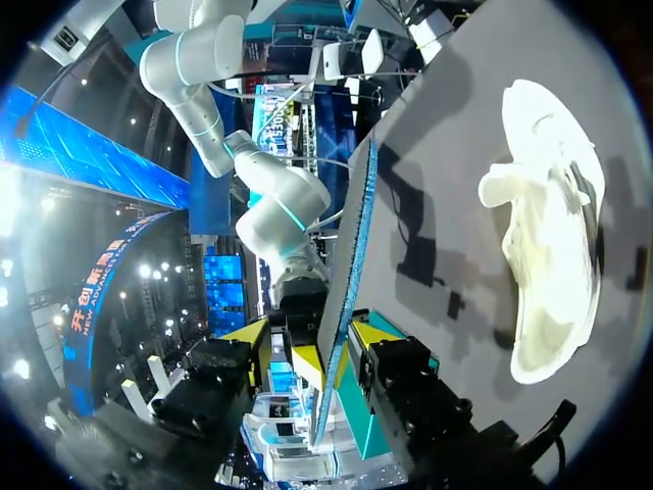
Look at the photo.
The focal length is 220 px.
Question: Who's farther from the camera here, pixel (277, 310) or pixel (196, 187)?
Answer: pixel (196, 187)

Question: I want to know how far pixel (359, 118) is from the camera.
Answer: 2.46 meters

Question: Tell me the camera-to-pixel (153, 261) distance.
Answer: 3.80 meters

